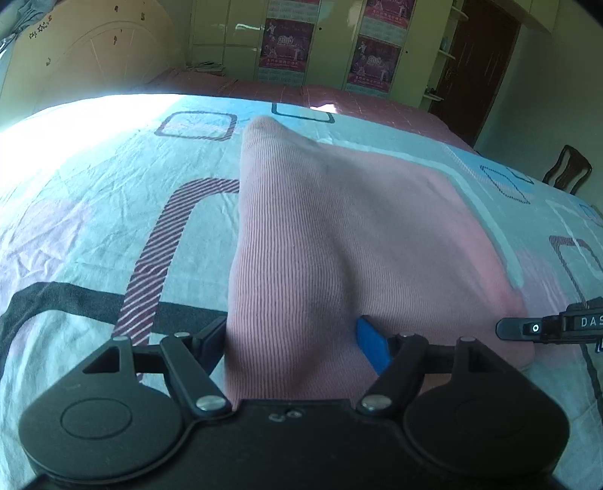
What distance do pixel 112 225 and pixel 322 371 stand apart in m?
0.19

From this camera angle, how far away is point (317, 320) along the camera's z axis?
125mm

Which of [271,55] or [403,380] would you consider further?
[271,55]

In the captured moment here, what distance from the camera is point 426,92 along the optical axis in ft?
7.24

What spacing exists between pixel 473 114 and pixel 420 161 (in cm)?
327.5

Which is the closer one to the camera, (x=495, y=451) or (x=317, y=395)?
(x=495, y=451)

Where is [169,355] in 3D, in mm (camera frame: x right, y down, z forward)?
(-41, 32, 80)

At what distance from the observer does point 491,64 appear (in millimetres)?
2031

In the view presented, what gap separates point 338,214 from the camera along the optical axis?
176 mm

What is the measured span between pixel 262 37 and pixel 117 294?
7.747 ft

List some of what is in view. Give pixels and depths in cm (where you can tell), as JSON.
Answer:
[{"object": "wooden headboard", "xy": [94, 49]}, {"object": "pale blue sheet", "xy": [94, 196], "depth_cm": 20.8}, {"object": "pink ribbed knit garment", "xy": [339, 234], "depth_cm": 16.4}]

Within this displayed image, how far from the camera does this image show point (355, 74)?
197.1 centimetres

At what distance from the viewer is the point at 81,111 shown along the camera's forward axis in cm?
33.6

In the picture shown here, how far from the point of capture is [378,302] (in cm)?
14.7

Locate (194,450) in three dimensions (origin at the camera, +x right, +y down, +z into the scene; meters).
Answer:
(-0.020, 0.039, 0.044)

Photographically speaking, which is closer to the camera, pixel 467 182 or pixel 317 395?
pixel 317 395

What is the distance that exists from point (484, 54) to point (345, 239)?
11.603 feet

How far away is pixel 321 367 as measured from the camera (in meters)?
0.12
